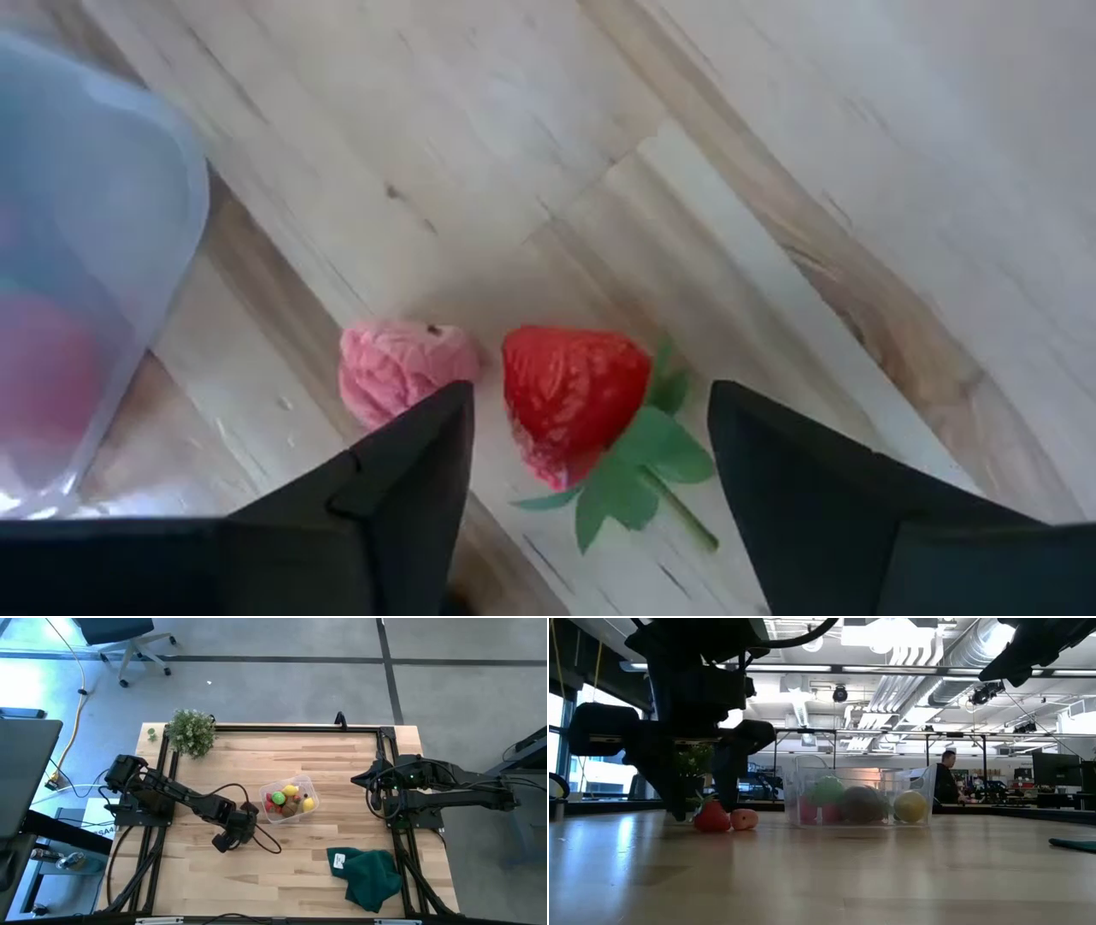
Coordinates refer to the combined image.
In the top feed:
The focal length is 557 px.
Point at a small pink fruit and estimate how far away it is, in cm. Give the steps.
Position in the image: (408, 370)
Endpoints: (339, 389), (463, 330)
Size in pixels = √((463 - 339)² + (389 - 330)²) = 137 px
True size ≈ 2.8 cm
Distance = focal length · true size / size in pixels = 557 · 2.8 / 137 = 11.4 cm
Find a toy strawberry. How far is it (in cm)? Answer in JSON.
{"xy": [574, 397], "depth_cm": 9.5}
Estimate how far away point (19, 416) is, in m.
0.140
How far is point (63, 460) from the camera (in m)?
0.140
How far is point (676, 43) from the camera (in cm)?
11.4
